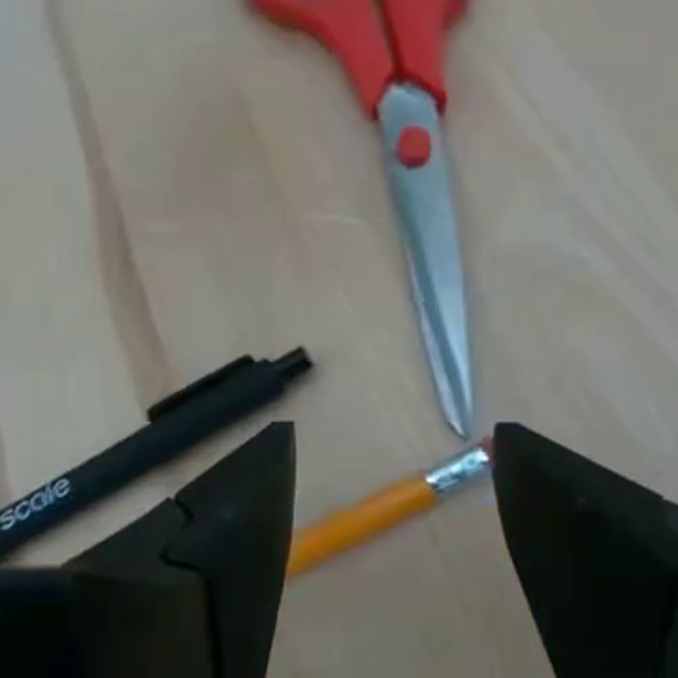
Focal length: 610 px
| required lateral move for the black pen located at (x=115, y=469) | left |
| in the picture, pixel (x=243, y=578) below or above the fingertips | below |
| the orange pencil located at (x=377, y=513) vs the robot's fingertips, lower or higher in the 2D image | lower |
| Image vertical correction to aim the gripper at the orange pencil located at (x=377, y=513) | down |
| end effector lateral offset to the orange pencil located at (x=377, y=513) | left by 0.001 meters |
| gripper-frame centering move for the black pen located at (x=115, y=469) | left by 0.063 meters, down by 0.024 meters |
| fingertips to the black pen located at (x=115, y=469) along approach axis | 0.029 meters |
